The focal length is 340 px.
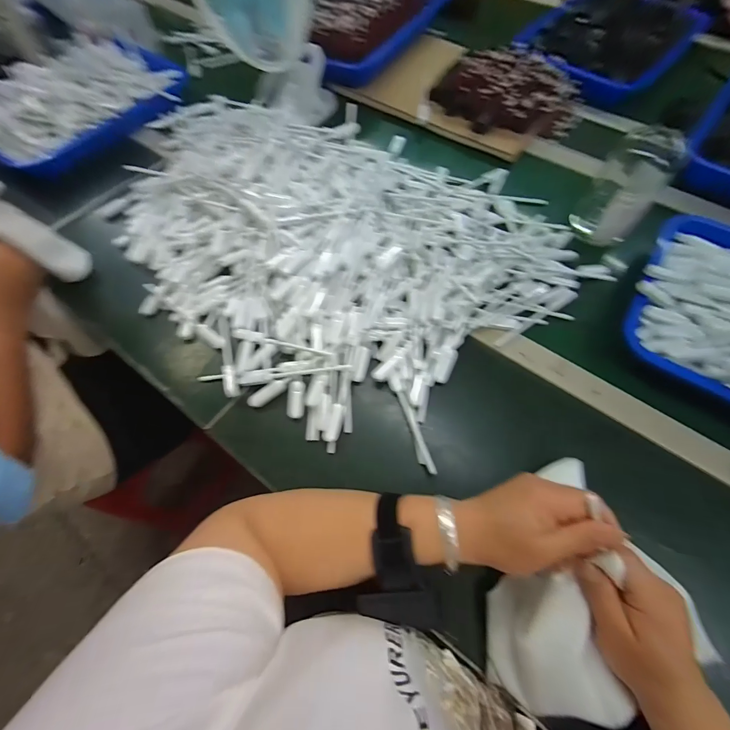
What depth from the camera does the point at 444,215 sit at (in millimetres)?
514

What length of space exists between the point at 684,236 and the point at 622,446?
339mm

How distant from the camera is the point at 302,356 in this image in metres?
0.428

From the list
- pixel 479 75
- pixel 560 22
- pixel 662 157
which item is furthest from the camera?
pixel 560 22

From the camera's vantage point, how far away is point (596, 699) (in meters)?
0.265

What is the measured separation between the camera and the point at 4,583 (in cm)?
110.4

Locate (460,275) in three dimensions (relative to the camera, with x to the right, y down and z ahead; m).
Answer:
(0.129, -0.121, 0.462)

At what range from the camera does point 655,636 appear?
0.242 m

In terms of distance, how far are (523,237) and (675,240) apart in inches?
8.21

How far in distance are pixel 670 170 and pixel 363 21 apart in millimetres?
619

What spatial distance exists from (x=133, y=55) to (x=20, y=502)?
2.689 ft

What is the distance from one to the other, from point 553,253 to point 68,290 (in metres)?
0.721

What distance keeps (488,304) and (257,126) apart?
0.507m

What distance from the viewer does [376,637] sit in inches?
10.15

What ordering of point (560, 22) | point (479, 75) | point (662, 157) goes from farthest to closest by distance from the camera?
point (560, 22)
point (479, 75)
point (662, 157)

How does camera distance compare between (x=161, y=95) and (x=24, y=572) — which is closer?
(x=161, y=95)

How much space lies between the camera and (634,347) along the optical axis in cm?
40.3

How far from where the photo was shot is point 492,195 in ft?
1.856

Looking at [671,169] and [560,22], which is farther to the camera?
[560,22]

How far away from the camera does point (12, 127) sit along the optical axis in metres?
0.590

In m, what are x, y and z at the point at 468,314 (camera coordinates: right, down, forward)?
(0.132, -0.064, 0.438)

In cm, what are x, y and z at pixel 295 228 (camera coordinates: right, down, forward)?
(-9.9, -19.5, 48.9)

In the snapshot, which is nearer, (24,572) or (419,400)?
(419,400)
